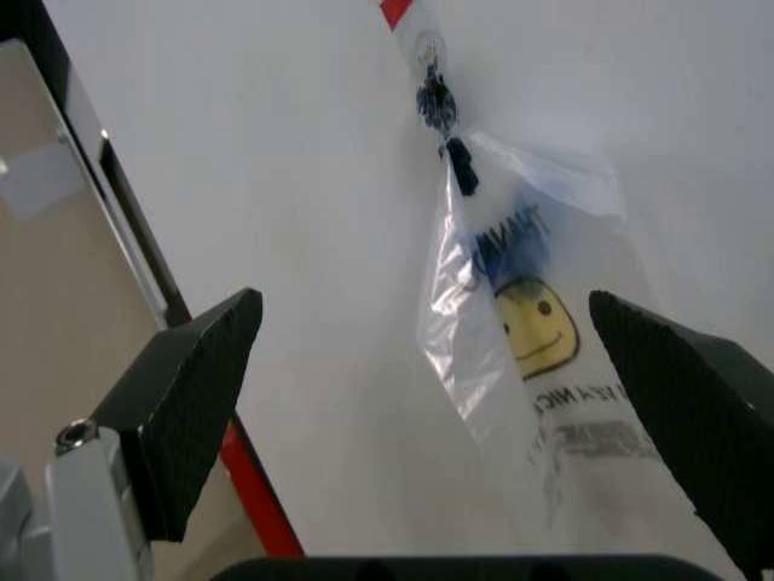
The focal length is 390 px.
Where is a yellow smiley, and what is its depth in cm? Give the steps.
Position in the image: (541, 332)
Endpoints: (507, 334), (568, 311)
Apparent span = √((568 - 507)² + (334 - 311)²) = 65 px
Actual span ≈ 6.9 cm
Distance = focal length × actual span / apparent span = 390 × 6.9 / 65 = 41.4 cm
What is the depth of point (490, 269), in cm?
43.8
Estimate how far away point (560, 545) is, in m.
0.488
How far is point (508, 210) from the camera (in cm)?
40.5
